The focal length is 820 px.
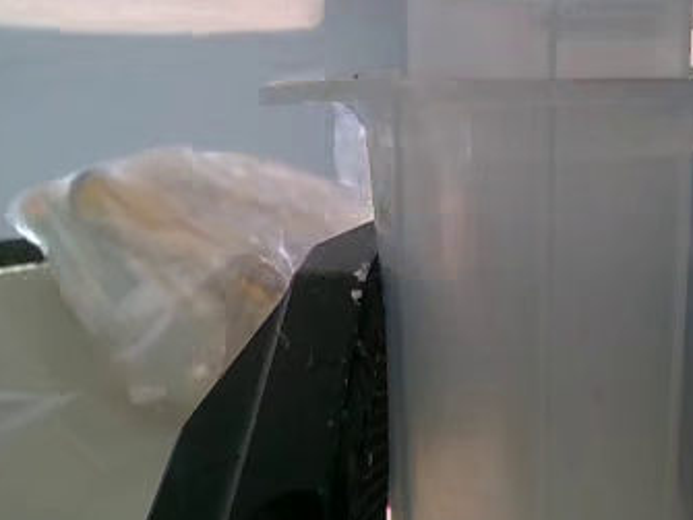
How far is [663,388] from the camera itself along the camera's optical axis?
0.076 meters

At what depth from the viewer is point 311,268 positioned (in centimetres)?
8.1

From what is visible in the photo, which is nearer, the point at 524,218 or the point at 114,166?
the point at 524,218

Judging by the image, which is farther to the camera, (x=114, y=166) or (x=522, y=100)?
(x=114, y=166)

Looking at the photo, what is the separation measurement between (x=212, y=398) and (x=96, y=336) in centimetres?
43.9

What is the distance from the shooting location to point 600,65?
68 mm

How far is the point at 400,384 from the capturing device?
84 millimetres

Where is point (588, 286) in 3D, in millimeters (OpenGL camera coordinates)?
(22, -3, -73)

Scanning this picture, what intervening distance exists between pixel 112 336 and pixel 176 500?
42.8 cm

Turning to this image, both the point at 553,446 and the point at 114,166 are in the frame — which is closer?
the point at 553,446

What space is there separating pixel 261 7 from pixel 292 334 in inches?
36.39

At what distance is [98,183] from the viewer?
628mm

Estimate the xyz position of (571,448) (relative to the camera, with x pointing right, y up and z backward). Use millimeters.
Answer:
(22, -19, -79)

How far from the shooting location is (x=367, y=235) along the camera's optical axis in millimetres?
89

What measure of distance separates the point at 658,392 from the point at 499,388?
0.050 feet

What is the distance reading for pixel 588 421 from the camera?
0.078 meters

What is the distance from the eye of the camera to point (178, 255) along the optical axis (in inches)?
20.79

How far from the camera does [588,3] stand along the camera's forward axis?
0.219 ft

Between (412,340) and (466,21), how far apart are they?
31mm

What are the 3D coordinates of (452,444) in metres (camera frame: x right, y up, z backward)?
(0.011, -0.018, -0.083)

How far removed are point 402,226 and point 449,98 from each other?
14mm
